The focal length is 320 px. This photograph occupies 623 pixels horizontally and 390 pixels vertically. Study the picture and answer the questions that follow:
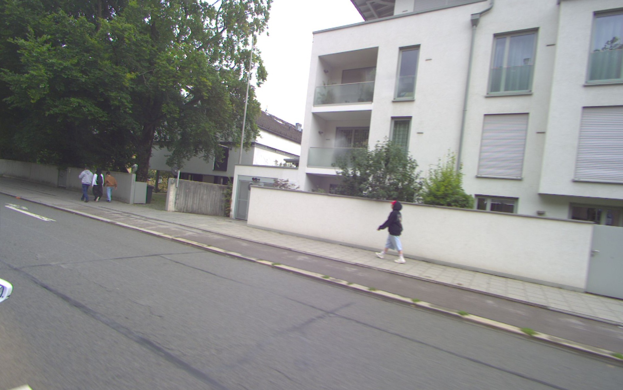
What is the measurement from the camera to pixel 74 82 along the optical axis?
48.6 ft

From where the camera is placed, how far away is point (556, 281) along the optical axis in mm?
7818

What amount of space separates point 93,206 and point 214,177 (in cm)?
1759

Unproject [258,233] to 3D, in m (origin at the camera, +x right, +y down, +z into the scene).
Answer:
(-1.97, 1.02, 11.57)

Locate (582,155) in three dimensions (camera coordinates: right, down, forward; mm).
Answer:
(8444, -1452, 10033)

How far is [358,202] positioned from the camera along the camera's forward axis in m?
10.6

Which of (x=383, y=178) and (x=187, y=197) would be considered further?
(x=187, y=197)

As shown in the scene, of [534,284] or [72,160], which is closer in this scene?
[534,284]

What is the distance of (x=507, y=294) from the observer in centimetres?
672

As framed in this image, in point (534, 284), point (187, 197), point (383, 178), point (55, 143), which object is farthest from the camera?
point (55, 143)

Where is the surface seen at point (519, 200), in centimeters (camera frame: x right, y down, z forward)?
(726, -11, 1128)

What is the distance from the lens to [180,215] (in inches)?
566

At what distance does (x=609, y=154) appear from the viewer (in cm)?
969

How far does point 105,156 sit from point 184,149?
4426mm

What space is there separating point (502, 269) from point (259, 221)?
8324 mm

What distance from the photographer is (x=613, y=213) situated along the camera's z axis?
11677mm

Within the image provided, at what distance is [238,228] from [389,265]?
621 centimetres

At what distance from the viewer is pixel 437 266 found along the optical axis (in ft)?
29.1

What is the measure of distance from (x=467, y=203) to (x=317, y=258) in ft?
15.1

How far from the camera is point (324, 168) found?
15324 millimetres

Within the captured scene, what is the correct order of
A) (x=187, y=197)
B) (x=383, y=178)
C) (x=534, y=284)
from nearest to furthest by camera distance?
(x=534, y=284)
(x=383, y=178)
(x=187, y=197)

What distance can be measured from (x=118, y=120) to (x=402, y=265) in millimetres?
18570
